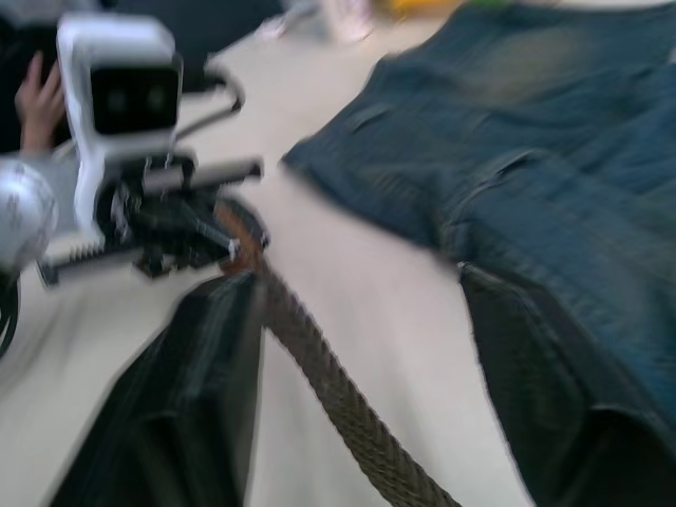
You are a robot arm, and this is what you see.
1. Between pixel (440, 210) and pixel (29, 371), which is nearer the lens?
Depth-wise, of pixel (29, 371) and pixel (440, 210), the nearer is pixel (440, 210).
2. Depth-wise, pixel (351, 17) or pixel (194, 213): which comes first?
Between pixel (351, 17) and pixel (194, 213), the lens is nearest to pixel (194, 213).
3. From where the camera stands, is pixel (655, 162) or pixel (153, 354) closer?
Comparing pixel (655, 162) and pixel (153, 354), the smaller distance from the camera belongs to pixel (153, 354).
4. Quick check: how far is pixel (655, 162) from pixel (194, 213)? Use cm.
From pixel (655, 162) to pixel (194, 213) it is 29 cm.
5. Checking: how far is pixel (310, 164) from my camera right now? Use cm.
In this image, the depth of pixel (310, 164) is roughly 41 cm.
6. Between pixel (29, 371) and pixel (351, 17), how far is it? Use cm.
The Euclidean distance from pixel (351, 17) to pixel (29, 371) measures 59 cm.
